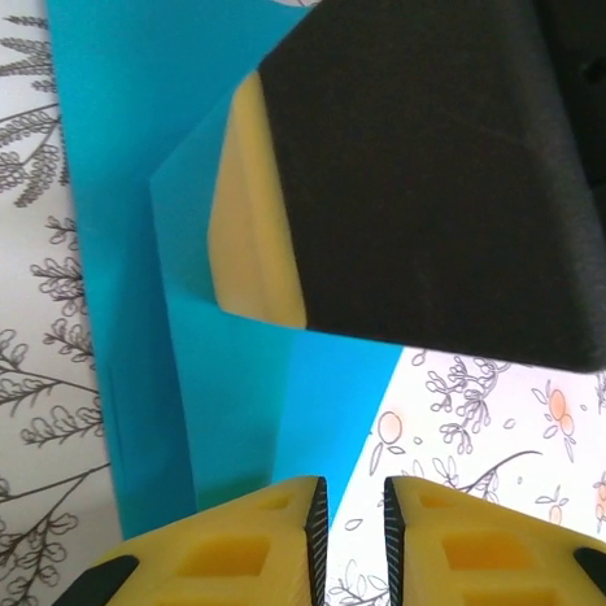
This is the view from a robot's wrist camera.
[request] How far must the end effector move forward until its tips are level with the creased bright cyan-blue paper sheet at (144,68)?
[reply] 0.058m
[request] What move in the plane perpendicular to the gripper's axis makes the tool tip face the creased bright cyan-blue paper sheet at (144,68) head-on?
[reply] left by 0.048m / up by 0.072m
